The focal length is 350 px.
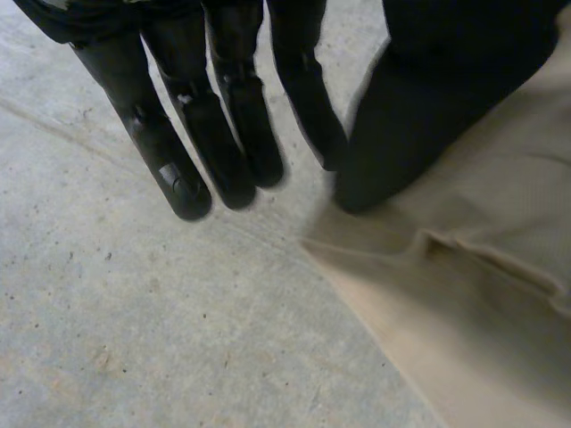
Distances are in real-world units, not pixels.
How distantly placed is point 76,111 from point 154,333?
410 mm

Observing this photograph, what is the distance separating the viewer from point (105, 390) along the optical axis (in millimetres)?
443

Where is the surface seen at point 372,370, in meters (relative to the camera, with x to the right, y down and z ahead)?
(0.105, 0.187, 0.424)

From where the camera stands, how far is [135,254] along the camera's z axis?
50.2 centimetres

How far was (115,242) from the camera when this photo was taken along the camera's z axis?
511mm

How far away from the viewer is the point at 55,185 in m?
0.55

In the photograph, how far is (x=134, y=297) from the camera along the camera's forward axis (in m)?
0.48

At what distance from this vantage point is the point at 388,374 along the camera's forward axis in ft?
1.38

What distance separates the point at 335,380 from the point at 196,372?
0.17 m

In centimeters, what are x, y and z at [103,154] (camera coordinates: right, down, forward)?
(-29.6, -10.1, 56.4)

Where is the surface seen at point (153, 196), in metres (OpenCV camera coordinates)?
(-0.201, -0.031, 0.530)

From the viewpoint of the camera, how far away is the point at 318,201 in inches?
19.81

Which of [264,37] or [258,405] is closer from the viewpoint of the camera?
[258,405]

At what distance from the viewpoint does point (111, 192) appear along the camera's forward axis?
0.54 metres

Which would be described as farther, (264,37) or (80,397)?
(264,37)

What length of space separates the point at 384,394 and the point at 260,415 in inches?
5.96

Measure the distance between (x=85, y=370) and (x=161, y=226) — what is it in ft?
0.70

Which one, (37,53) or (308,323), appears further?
(37,53)

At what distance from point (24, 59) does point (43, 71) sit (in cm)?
5.5

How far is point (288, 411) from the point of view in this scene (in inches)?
16.40

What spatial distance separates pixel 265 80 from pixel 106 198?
1.038 feet
